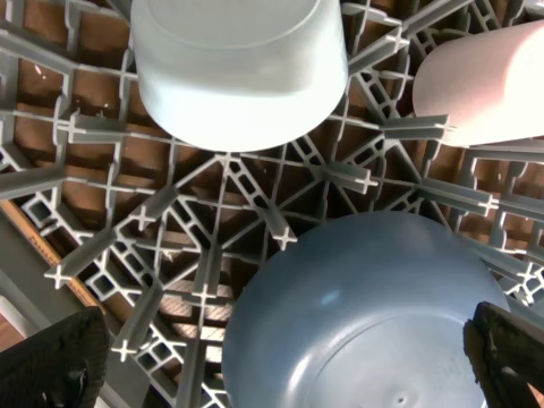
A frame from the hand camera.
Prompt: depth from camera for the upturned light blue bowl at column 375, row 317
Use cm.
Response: 19.1cm, roughly.

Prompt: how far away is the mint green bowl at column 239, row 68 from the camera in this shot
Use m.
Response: 0.158m or so.

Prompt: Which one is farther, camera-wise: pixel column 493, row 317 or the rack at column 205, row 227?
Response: I'd go with the rack at column 205, row 227.

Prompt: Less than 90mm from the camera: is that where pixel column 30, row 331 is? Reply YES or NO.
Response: NO

